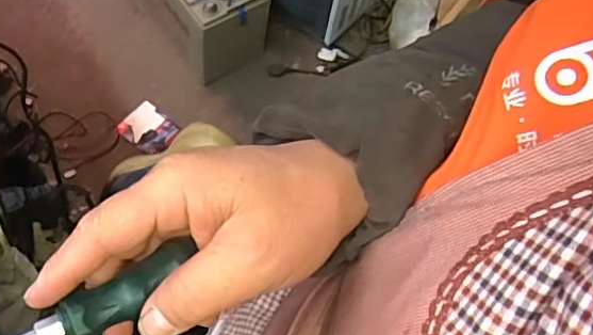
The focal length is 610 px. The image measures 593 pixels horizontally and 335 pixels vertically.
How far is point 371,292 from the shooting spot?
0.283 metres

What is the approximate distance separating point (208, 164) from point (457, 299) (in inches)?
4.48

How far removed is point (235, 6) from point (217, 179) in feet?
3.506

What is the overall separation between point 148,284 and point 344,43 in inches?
51.95

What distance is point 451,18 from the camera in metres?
1.347

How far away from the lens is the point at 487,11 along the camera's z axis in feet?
1.367

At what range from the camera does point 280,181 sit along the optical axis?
0.275 m

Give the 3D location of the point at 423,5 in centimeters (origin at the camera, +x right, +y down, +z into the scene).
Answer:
(28.3, -37.4, 145.2)

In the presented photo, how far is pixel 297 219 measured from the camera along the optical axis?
271 mm

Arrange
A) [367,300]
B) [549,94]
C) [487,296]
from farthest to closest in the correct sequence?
1. [367,300]
2. [549,94]
3. [487,296]

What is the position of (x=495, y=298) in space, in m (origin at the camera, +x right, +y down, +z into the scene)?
(0.066, 0.044, 0.223)

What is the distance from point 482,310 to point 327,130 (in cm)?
10.9

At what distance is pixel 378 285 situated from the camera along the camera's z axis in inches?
11.00

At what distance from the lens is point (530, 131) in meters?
0.253

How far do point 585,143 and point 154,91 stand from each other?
1271 millimetres

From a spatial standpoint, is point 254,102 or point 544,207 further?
point 254,102

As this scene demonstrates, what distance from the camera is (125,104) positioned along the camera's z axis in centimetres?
137.9

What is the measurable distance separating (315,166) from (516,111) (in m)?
0.086

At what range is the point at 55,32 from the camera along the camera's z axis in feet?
4.753

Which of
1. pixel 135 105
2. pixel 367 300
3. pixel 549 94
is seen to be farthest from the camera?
pixel 135 105

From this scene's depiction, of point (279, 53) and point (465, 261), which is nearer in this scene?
point (465, 261)

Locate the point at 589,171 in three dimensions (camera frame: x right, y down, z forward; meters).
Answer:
(0.095, 0.001, 0.221)

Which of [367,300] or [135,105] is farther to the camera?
[135,105]
